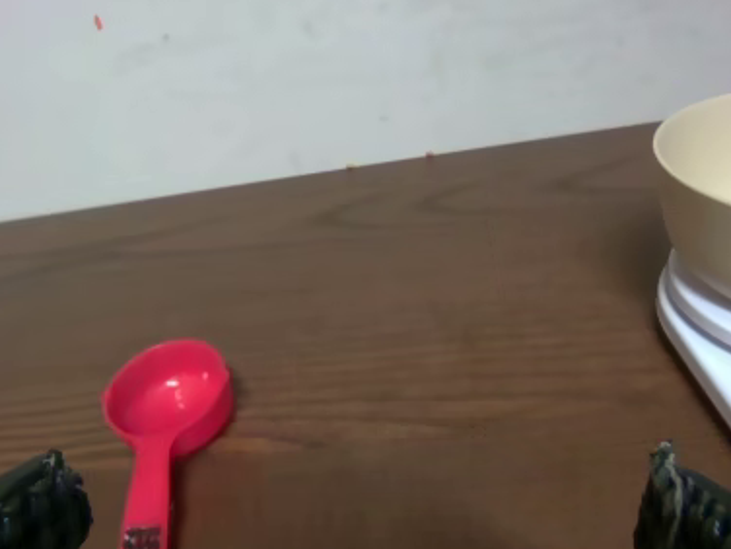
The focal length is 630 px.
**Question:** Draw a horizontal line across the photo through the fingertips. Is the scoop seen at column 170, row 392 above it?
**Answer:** yes

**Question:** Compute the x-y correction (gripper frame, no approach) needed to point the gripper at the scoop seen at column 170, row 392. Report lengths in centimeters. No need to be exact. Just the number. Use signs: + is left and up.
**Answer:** +11, -14

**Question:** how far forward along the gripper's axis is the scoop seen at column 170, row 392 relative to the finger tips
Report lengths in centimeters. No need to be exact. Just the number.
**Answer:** 22

